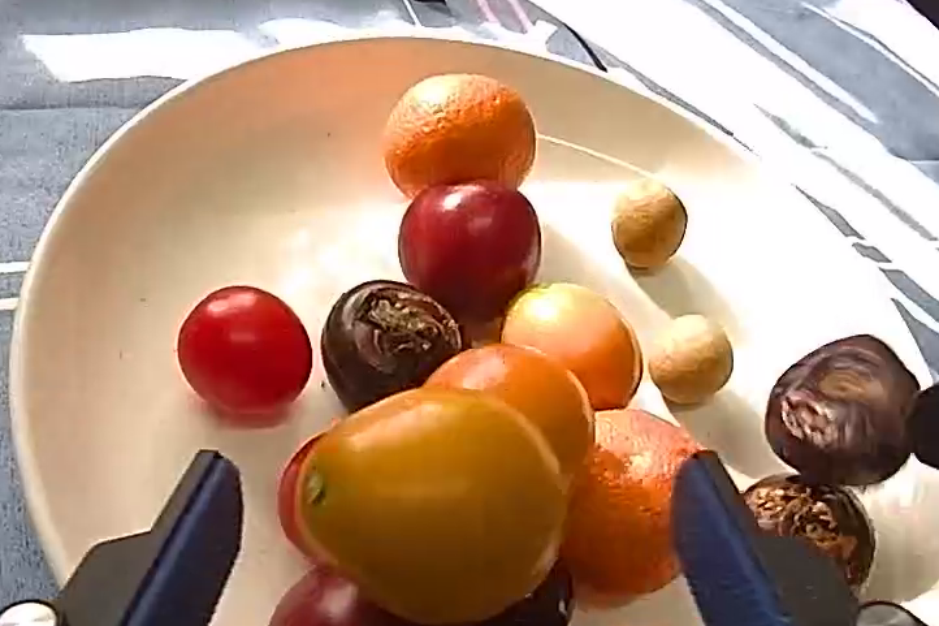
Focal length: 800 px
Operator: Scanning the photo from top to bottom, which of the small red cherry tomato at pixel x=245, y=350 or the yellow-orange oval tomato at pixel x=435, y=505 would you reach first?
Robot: the small red cherry tomato
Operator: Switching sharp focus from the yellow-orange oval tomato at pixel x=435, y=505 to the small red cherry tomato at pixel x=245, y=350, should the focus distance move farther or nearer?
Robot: farther
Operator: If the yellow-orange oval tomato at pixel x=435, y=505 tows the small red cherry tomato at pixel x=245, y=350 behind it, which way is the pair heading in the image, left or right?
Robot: right
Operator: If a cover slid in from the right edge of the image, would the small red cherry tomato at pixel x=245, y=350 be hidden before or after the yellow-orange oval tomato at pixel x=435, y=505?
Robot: after
